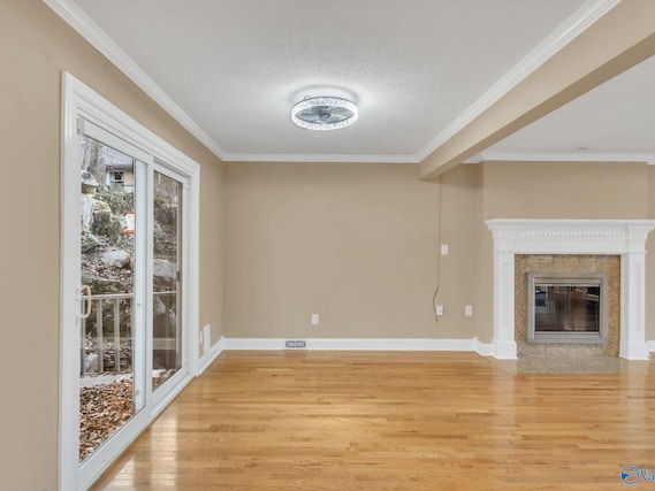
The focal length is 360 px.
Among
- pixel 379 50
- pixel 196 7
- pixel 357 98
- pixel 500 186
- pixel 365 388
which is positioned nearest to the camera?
pixel 196 7

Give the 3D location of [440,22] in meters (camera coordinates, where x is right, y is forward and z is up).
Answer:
(0.56, 1.82, 1.11)

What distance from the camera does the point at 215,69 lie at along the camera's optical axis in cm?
230

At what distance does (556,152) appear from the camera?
14.1ft

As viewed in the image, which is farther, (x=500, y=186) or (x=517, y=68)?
(x=500, y=186)

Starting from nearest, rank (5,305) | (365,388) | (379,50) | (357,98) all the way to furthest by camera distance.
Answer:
(5,305), (379,50), (357,98), (365,388)

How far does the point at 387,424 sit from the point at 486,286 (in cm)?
246

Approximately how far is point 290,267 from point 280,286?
0.93ft

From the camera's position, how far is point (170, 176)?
320 cm

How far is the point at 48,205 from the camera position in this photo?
162 centimetres

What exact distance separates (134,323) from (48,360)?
3.38 ft

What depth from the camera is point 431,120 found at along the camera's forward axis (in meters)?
3.23

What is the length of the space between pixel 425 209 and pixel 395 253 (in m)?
0.68

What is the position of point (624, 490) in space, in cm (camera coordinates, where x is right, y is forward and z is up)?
(164, 203, -135)

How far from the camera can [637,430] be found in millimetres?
2691

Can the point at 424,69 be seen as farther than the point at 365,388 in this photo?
No

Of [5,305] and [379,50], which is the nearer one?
[5,305]

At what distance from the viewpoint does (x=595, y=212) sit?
14.5 feet

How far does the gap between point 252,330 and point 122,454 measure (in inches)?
94.7

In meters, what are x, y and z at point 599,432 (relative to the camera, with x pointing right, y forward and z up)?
(1.95, 2.65, -1.35)

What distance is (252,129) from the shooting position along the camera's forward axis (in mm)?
3529

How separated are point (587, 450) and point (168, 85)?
376cm

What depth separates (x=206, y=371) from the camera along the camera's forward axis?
3806mm
